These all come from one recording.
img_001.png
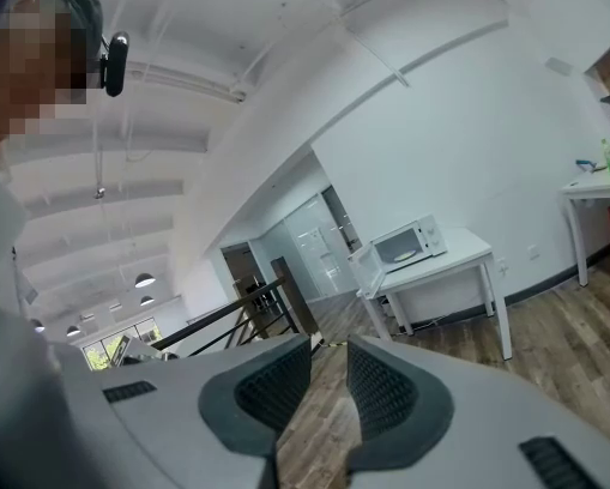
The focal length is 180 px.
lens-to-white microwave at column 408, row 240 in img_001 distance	105.2 cm
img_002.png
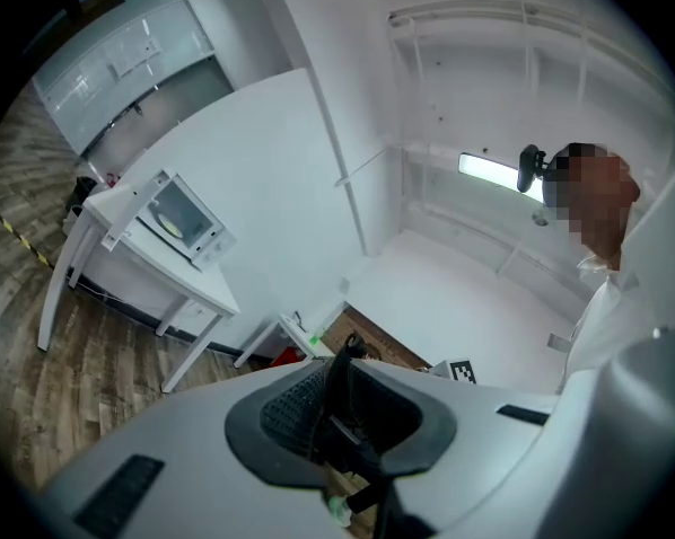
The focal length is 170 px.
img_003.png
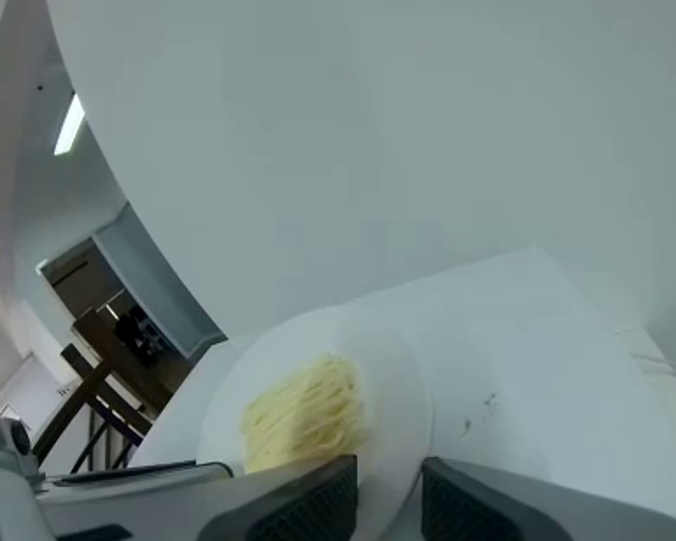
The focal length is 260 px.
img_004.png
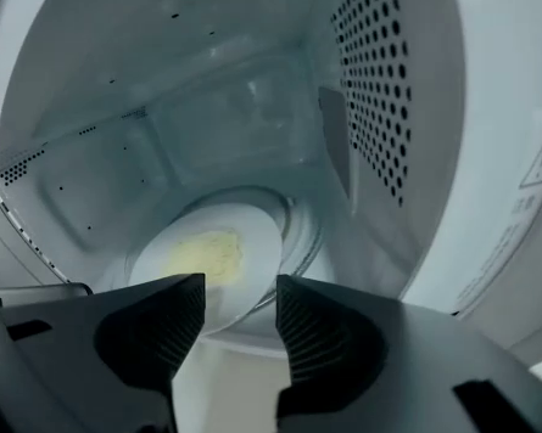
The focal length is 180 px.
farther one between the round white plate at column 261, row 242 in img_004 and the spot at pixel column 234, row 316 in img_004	The round white plate at column 261, row 242 in img_004
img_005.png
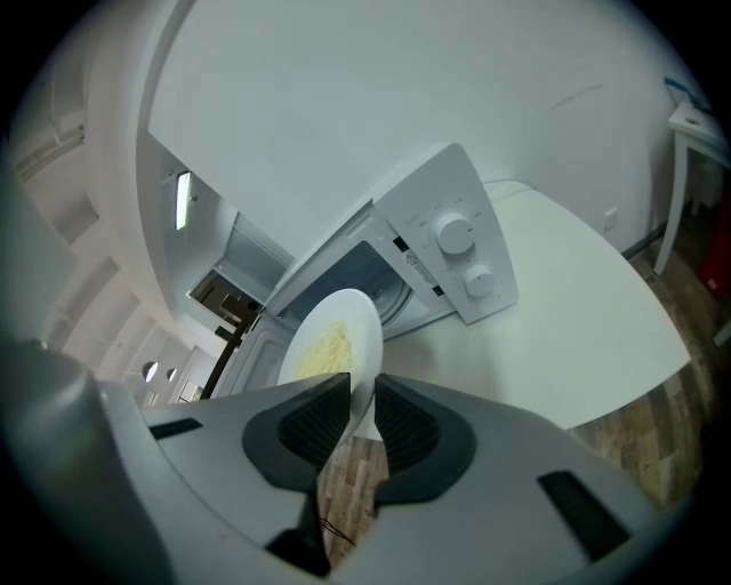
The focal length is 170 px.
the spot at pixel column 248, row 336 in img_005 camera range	31.1 cm
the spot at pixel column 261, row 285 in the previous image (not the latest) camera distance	14.1 cm
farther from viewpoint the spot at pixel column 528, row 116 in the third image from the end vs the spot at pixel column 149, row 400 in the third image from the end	The spot at pixel column 149, row 400 in the third image from the end
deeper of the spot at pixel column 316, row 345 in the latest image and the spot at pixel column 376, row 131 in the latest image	The spot at pixel column 376, row 131 in the latest image
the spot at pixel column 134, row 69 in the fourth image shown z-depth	11.8 cm
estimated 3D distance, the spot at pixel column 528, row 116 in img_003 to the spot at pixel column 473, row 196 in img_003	11.6 cm
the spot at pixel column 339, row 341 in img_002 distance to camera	229.3 cm
